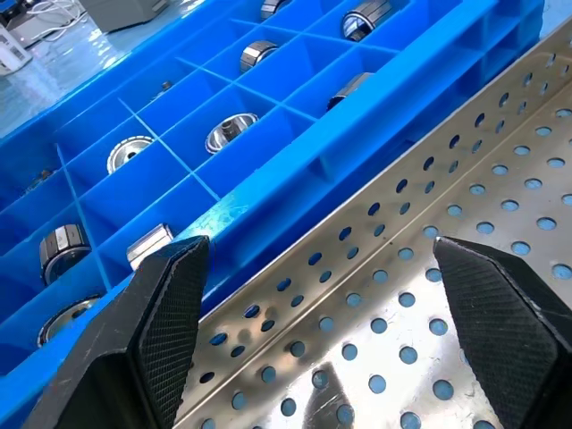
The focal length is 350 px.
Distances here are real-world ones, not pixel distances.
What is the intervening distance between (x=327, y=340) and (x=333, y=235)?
0.042m

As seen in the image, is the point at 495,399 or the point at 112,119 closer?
the point at 495,399

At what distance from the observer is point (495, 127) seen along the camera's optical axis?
6.11 inches

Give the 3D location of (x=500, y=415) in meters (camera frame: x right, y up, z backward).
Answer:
(0.045, -0.041, -0.072)

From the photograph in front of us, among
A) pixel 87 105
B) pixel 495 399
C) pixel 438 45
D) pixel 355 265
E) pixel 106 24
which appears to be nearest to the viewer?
pixel 495 399

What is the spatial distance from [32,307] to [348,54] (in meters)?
0.187

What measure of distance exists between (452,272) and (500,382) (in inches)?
1.11

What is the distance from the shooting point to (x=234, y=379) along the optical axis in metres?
0.140

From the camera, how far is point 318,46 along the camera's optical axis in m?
0.207

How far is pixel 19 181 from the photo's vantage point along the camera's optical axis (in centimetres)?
25.9

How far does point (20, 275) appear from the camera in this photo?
0.621 feet

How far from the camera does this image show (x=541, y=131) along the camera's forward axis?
6.40 inches

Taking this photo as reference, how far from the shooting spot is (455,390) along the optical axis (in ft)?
0.375

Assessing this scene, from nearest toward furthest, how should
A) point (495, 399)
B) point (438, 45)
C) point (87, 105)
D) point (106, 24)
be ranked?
point (495, 399)
point (438, 45)
point (87, 105)
point (106, 24)

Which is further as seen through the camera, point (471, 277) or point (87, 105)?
point (87, 105)

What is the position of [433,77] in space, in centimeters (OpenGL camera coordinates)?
(6.0, 5.4, -13.7)

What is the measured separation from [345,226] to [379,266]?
3.0cm

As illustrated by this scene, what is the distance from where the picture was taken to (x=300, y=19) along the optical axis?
0.253 m

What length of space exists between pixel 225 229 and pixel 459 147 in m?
0.105

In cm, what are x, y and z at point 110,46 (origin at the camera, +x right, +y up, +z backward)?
(-25.0, 24.9, -51.2)

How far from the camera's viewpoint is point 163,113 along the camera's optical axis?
0.237 meters

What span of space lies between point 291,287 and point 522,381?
0.080 metres

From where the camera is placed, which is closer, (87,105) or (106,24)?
(87,105)
